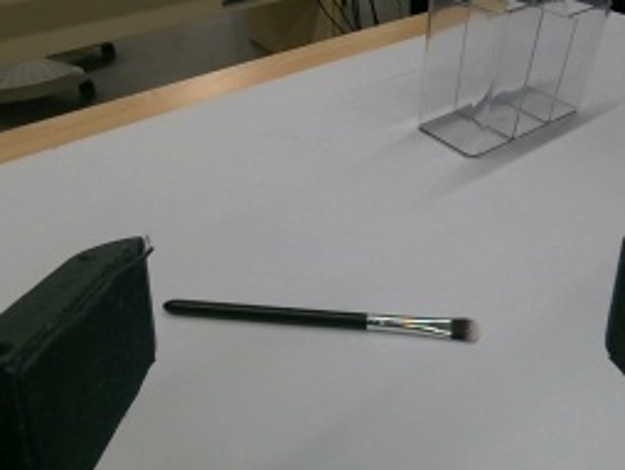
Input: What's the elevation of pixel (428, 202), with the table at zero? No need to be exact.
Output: 0 cm
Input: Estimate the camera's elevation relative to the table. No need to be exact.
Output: 20 cm
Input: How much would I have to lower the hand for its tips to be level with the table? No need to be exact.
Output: 12 cm
